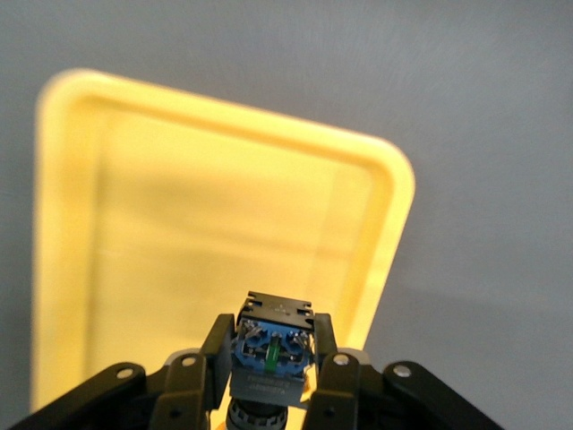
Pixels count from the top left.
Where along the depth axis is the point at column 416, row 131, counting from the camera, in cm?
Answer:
26.0 centimeters
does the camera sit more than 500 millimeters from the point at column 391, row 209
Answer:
nope
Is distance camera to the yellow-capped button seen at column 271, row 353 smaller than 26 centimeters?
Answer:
yep
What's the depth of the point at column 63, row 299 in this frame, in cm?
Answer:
28.4 centimeters
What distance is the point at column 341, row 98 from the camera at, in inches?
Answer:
10.1 inches
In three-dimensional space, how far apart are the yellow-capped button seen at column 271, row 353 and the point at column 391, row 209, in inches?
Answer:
5.7 inches
